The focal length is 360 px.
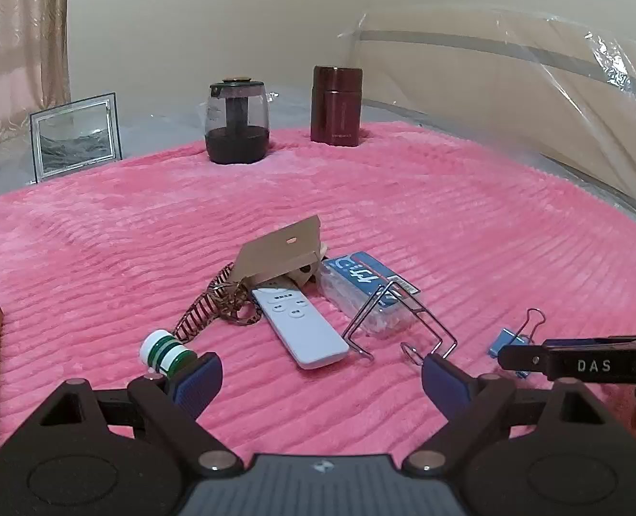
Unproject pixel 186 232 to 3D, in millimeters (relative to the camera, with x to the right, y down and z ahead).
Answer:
(-157, -32, 407)

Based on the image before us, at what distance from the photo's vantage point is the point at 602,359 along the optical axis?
5.68 inches

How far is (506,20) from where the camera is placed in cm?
88.7

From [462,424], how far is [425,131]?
38.68 inches

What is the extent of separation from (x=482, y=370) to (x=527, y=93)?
3.422 feet

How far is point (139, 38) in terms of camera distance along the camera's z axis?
100.7 centimetres

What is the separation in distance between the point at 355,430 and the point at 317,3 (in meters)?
1.648

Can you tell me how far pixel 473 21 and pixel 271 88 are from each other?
0.869m

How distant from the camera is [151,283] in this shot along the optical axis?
1.062ft

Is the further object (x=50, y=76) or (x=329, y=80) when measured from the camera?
(x=50, y=76)

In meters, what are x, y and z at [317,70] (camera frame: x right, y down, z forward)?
(-0.003, -0.417, 0.718)

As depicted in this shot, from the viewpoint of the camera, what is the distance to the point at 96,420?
0.067 m

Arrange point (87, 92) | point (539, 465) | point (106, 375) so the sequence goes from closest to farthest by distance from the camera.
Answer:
point (539, 465)
point (106, 375)
point (87, 92)

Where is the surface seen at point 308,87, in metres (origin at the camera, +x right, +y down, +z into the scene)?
(-0.046, -0.772, 1.491)

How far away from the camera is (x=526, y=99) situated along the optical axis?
2.987 ft

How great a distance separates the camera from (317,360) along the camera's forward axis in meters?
0.237

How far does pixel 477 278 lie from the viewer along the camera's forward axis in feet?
1.166

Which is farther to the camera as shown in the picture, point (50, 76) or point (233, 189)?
point (50, 76)

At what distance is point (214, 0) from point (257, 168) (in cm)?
102.8

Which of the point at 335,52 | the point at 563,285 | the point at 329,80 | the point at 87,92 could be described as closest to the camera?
the point at 563,285

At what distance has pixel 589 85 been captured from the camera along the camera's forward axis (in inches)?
28.51

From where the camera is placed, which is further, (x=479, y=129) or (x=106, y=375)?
(x=479, y=129)

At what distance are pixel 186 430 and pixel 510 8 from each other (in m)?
1.391
